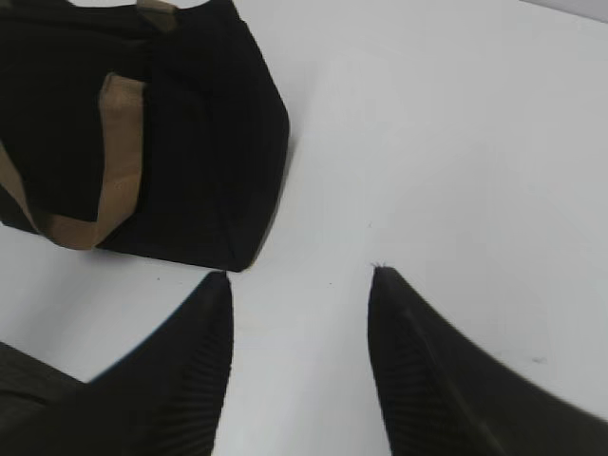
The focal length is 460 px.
sensor-to-spot at pixel (424, 149) distance	46 cm
real distance the spot at pixel (208, 269) to the spot at pixel (444, 434)	37 cm
the spot at pixel (93, 137) to the spot at pixel (580, 236) dist	40 cm
camera depth of the spot at pixel (293, 248)	42 cm
distant one of the spot at pixel (444, 434), the spot at pixel (536, 185)	the spot at pixel (536, 185)
true distance the spot at pixel (293, 248) to the spot at pixel (536, 185)	23 cm
